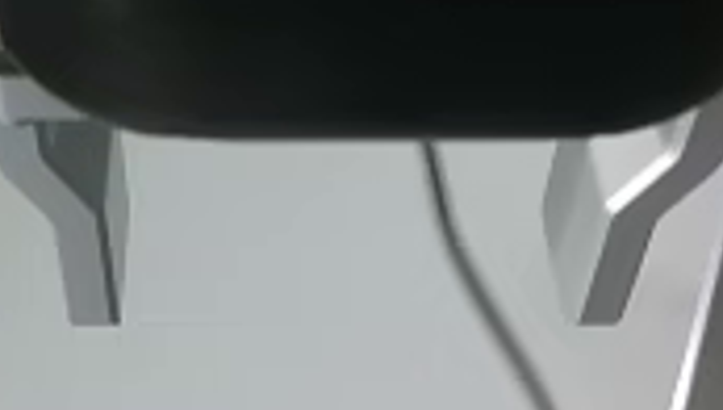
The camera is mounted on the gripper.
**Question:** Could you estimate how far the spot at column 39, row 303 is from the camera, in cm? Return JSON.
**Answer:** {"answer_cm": 124.7}

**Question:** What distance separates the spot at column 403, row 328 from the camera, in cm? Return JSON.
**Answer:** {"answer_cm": 115.4}

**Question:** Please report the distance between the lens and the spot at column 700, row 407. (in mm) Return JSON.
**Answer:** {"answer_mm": 382}

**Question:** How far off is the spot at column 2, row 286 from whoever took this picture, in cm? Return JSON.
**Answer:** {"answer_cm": 126.6}

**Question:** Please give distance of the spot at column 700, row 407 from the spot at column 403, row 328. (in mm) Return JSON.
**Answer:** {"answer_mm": 777}

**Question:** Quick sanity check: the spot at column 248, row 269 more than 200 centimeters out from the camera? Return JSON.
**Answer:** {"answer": false}

